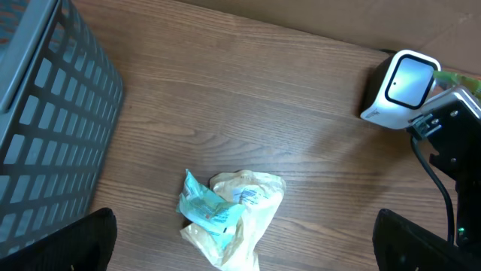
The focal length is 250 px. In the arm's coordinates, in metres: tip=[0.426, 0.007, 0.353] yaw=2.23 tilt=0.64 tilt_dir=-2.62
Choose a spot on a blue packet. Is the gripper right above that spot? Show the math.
Blue packet: pixel (216, 214)
Where the gripper would land: (220, 189)
Gap right in the picture ≈ -0.008 m
Gap up in the picture ≈ -0.036 m
Picture right, in the arm's axes = (cos(yaw), sin(yaw)) = (cos(2.23), sin(2.23)) = (-0.612, 0.790)
Picture up, in the arm's axes = (-sin(yaw), cos(yaw)) = (-0.790, -0.612)
Move = gap right × picture right + gap up × picture up = -0.008 × (-0.612, 0.790) + (-0.036) × (-0.790, -0.612) = (0.033, 0.016) m
Goal = tip + move = (0.426, 0.007) + (0.033, 0.016) = (0.459, 0.023) m
Length of the move = √(0.033² + 0.016²) = 0.037 m
Lined up (within 0.02 m)? 0.037 ≥ 0.02, so no
